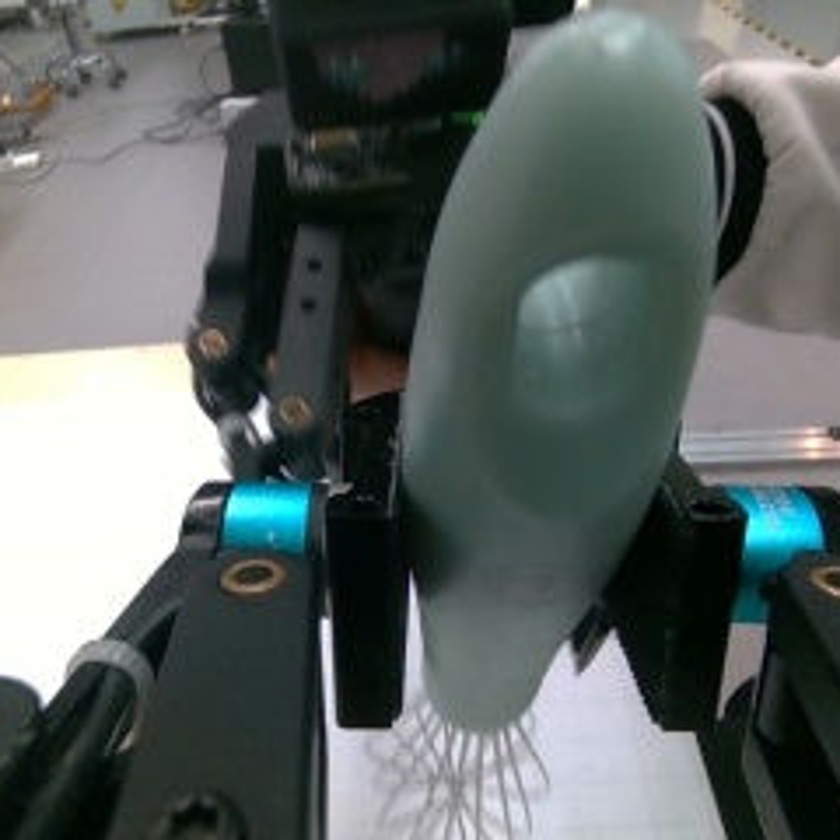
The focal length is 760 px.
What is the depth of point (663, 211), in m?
0.064
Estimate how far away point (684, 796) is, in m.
0.326
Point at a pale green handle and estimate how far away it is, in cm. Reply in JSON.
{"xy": [572, 243], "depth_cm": 6.5}
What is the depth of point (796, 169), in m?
0.246
